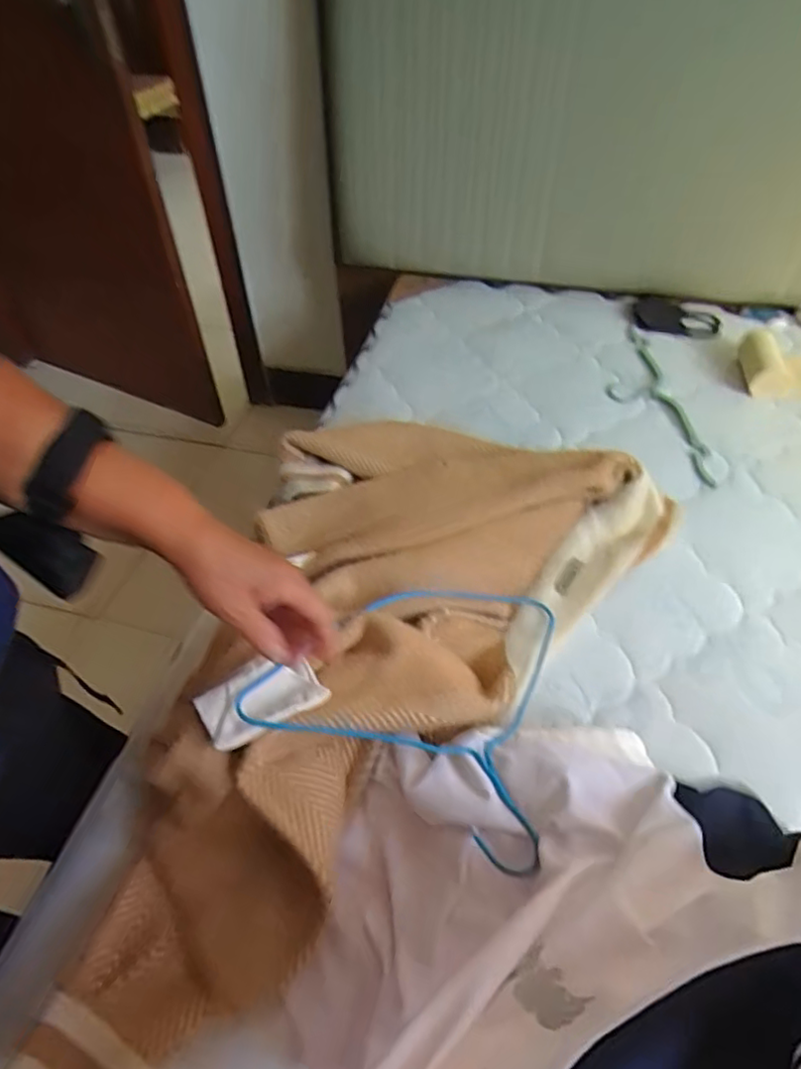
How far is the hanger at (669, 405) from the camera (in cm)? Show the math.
Opposite edges: (627, 328), (718, 486)
Actual size ≈ 29.0 cm
Size in the image = √((718 - 627)² + (486 - 328)²) = 182 px
Focal length ≈ 620 px
Distance from the camera = focal length × actual size / size in the image = 620 × 29.0 / 182 = 98.8 cm
